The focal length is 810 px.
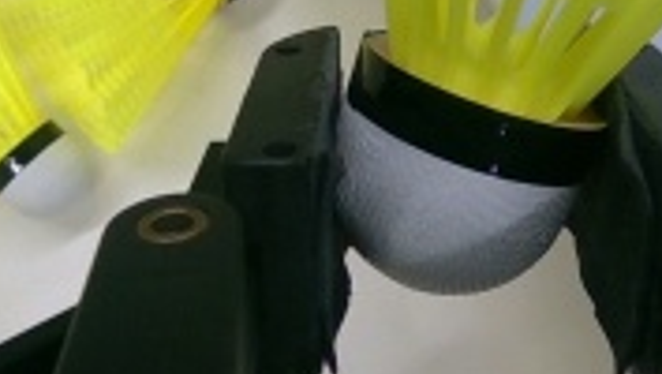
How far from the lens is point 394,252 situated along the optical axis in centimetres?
9.6

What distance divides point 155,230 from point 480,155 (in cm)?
3.5

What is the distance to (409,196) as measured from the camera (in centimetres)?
9.2

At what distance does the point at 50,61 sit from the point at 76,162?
3.2 cm

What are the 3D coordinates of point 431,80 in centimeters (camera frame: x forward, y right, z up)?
(9.0, 1.1, 1.2)

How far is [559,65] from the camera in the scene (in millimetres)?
86

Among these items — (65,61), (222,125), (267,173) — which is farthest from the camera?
(222,125)

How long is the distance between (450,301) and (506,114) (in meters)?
0.185

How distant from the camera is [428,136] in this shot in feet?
0.293

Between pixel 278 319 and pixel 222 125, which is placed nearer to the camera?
pixel 278 319

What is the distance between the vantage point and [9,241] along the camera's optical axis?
0.873 ft

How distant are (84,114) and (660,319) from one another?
0.194m

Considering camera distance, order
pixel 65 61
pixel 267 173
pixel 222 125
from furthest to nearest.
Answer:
pixel 222 125 > pixel 65 61 > pixel 267 173

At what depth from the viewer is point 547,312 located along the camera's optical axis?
267mm

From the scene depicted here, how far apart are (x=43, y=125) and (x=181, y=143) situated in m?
0.043

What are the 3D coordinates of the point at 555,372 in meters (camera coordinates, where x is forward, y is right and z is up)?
(0.265, 0.074, -0.060)

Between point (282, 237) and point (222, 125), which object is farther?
point (222, 125)

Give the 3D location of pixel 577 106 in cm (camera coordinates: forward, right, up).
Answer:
(9.1, 2.8, 0.9)

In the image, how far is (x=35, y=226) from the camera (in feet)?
0.873

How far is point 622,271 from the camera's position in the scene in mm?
84

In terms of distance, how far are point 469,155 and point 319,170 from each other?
17 millimetres

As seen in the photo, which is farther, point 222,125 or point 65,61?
point 222,125

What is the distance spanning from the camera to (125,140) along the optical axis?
0.265m
